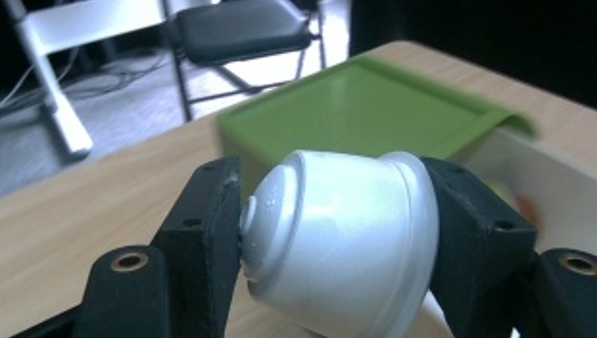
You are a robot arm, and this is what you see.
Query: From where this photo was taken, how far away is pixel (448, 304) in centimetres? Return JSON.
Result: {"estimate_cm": 8.5}
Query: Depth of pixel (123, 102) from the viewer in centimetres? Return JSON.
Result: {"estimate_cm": 175.4}
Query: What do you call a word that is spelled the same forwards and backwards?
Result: A word that reads the same in both directions is called a palindrome.
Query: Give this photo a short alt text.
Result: Robot gripper above a wooden table
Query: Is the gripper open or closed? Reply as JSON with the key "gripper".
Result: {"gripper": "closed"}
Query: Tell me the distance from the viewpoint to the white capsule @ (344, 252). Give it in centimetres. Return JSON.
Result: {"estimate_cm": 8.3}
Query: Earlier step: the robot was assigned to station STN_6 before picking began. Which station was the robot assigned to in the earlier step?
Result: The robot was assigned to station STN_6.
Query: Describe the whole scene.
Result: A dark gripper holds a shiny white capsule-like object over a light wooden table. Behind it are a green box-like item and a white container with something blurry inside. A dark folding chair and some cables on the floor are visible in the background.
